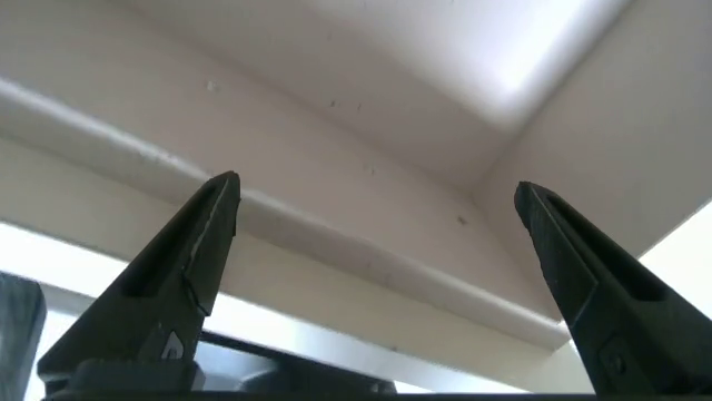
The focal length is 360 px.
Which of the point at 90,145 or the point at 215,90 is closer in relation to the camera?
the point at 90,145

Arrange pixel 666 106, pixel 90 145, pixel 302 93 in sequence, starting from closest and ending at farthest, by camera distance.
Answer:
pixel 90 145
pixel 666 106
pixel 302 93

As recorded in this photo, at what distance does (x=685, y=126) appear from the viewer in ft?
0.548

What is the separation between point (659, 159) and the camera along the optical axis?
0.171 metres

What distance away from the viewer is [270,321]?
123 millimetres

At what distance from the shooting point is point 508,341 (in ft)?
0.575

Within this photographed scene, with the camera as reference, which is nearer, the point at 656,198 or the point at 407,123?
the point at 656,198

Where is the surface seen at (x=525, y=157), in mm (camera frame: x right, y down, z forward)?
(117, -29, 247)

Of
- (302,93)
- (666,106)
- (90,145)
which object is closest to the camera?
(90,145)

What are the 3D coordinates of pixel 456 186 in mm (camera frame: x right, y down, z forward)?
(79, -10, 281)

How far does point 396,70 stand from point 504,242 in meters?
0.135

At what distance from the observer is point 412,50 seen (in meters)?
0.247

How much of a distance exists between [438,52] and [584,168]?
0.387ft

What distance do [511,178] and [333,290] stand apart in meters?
0.167

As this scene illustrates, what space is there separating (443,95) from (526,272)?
0.437 feet

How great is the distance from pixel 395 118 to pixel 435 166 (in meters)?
0.049

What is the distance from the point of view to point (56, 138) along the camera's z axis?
4.74 inches

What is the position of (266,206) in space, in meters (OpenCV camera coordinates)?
(-0.033, 0.003, 0.138)

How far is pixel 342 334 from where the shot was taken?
12.9 centimetres

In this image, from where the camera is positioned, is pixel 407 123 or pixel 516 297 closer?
pixel 516 297

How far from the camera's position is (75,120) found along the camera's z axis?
120mm

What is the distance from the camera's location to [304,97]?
24.6 cm

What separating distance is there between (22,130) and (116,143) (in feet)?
0.089
